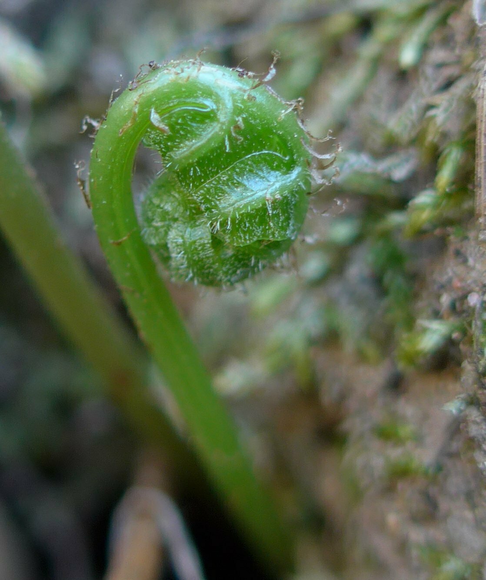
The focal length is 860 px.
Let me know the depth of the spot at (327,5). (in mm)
43 mm
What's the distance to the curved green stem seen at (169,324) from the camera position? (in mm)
34 mm
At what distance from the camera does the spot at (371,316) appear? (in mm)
39 mm
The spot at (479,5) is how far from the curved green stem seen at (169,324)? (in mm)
17 mm
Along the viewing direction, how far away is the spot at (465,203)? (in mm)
32 mm
